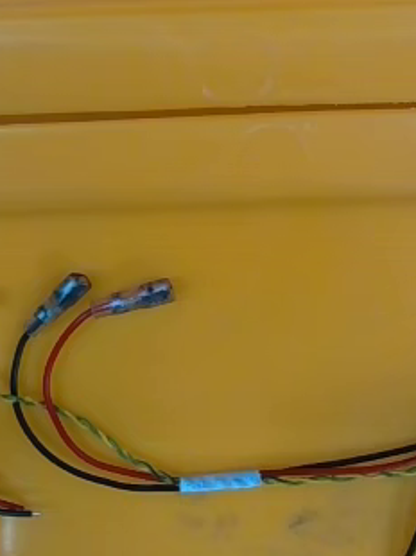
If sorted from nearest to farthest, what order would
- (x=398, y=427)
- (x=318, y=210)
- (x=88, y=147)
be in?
(x=88, y=147) → (x=318, y=210) → (x=398, y=427)

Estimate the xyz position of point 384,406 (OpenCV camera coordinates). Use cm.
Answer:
(5.0, 3.7, 20.2)

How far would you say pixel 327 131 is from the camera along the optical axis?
0.115 m

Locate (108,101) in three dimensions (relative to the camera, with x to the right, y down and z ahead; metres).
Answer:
(-0.016, -0.028, 0.114)

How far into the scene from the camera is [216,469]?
20.9 cm

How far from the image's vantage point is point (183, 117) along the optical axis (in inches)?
4.51

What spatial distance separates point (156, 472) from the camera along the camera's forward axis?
0.209 m

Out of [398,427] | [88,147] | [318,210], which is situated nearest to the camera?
[88,147]

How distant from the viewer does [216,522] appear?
21.6 cm

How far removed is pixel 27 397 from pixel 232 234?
7.5cm

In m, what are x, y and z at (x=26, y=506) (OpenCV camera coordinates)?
(-0.055, 0.069, 0.214)

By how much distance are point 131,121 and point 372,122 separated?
0.039 m

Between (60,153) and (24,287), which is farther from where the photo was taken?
(24,287)

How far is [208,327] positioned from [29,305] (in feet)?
0.161

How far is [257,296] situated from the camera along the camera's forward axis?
191 mm

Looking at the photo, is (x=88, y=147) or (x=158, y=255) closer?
(x=88, y=147)

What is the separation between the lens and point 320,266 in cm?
18.8

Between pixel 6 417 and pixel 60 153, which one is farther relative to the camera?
pixel 6 417

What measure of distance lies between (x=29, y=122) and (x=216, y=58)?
3.2 cm

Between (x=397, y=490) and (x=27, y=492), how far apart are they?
0.111 m

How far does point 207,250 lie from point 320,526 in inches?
3.73

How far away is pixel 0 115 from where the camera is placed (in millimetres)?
115

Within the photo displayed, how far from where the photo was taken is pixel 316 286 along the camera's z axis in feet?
0.624
